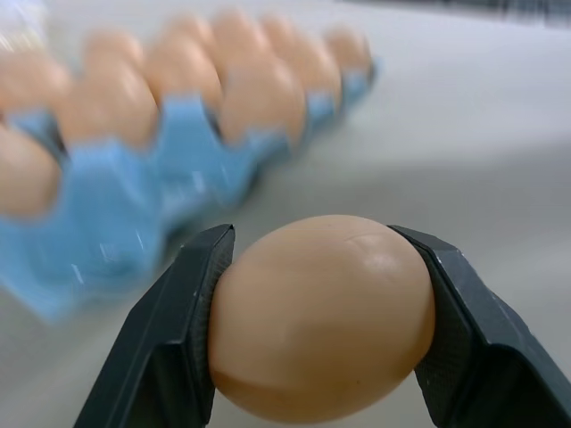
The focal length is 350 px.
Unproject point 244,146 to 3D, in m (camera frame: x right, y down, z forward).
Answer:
(-0.015, -0.029, 0.150)

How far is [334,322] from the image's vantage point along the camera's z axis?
0.207ft

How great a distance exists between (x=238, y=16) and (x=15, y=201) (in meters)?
0.18

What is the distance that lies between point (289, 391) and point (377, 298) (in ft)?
0.08

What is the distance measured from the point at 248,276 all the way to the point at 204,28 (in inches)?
7.72

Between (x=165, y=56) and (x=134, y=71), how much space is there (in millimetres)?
30

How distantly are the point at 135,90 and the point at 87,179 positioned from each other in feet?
0.15

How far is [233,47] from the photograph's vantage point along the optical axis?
212mm

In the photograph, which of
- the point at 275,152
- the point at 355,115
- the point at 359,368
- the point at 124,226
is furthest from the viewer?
the point at 355,115

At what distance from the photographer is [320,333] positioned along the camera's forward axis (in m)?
0.06

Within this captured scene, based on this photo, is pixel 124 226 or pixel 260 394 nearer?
pixel 260 394

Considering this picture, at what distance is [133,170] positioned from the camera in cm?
13.1

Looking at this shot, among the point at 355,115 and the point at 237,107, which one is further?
the point at 355,115

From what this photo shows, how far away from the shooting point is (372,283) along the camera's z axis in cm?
6.6

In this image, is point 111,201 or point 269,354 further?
point 111,201

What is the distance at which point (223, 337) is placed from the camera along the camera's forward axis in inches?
2.65

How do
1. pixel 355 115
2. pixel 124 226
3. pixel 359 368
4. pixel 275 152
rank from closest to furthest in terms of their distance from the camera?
pixel 359 368, pixel 124 226, pixel 275 152, pixel 355 115

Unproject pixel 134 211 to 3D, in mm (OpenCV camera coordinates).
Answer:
(-50, -1, 120)

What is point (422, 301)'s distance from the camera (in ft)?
0.23

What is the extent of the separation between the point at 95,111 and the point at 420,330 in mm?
142

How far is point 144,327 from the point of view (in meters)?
0.06

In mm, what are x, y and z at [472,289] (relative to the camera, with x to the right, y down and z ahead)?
(37, 14, 67)

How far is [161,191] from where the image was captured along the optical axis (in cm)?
13.2
